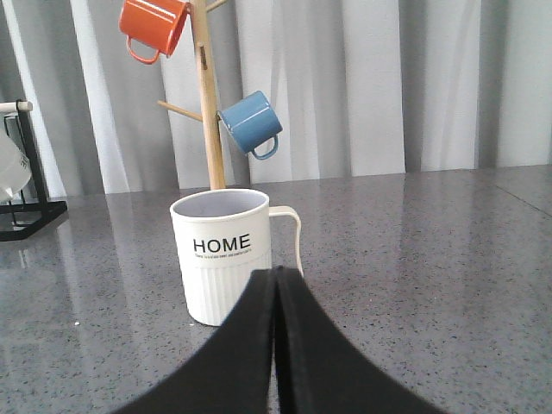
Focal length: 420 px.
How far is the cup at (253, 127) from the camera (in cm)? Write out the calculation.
True size: about 6.7 cm
Endpoints: (235, 139), (276, 115)
Apparent size = sqrt((276 - 235)^2 + (139 - 115)^2) = 48 px
Depth = focal length * true size / apparent size = 420 * 6.7 / 48 = 58.6 cm
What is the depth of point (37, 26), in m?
0.72
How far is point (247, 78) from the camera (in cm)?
73.0
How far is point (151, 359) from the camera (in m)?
0.32
